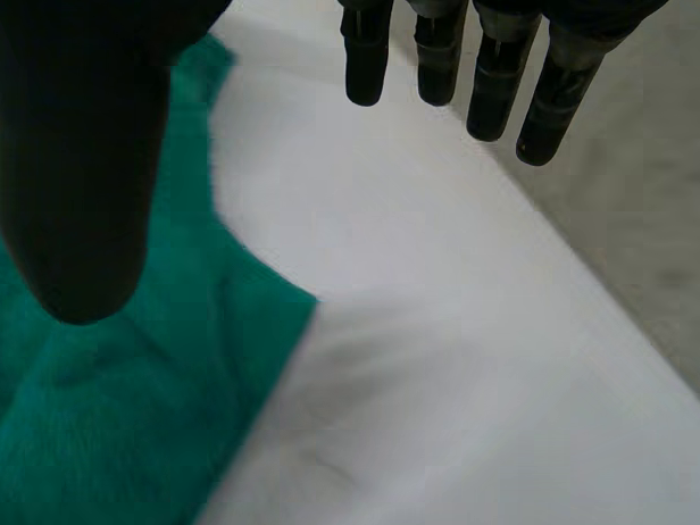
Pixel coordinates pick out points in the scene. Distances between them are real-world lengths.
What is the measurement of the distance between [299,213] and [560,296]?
332 mm

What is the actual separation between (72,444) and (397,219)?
32.2cm

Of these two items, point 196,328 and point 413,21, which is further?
point 413,21

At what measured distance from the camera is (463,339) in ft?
1.22

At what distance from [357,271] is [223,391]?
0.15 meters

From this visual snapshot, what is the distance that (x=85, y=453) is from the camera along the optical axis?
0.19m

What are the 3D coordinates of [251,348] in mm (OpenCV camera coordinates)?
(-59, 52, 270)

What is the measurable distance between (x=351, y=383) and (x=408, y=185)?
0.906 feet

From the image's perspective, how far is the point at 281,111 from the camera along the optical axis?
0.47 meters

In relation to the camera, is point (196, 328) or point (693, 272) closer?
point (196, 328)

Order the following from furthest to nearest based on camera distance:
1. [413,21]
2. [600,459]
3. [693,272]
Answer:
[413,21] → [693,272] → [600,459]

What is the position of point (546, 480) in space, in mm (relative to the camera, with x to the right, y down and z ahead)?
(140, 156, 319)

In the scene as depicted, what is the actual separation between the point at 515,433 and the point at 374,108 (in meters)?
0.44

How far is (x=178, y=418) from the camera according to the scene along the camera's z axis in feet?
0.73

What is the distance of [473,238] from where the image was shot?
1.640 ft

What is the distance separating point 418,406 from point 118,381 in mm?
186

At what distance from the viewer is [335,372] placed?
0.29 metres

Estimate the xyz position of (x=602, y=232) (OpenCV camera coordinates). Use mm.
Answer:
(342, -41, 603)

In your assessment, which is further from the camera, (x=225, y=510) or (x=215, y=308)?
(x=215, y=308)

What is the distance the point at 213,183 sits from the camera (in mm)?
348

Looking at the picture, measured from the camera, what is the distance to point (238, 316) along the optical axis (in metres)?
0.28

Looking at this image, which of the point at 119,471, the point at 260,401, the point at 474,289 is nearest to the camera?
the point at 119,471

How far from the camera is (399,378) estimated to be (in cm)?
31.0
